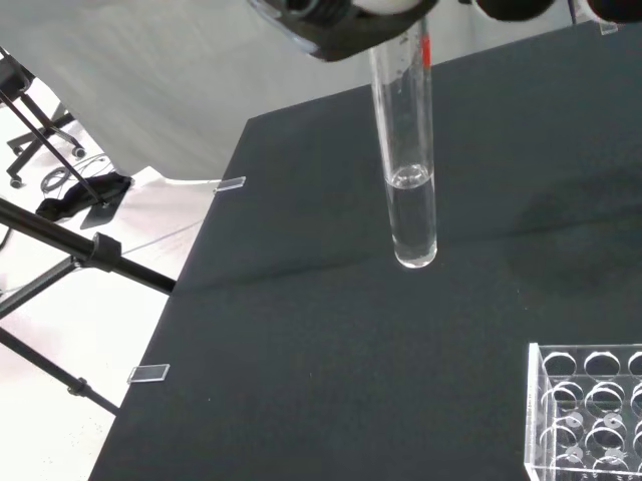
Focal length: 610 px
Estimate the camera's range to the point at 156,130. 175.0cm
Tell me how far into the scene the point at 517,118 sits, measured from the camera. 67.1cm
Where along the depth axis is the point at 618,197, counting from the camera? 53.9cm
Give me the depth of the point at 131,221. 269.5cm
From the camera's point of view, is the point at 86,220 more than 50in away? yes
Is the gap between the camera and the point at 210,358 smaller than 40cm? no
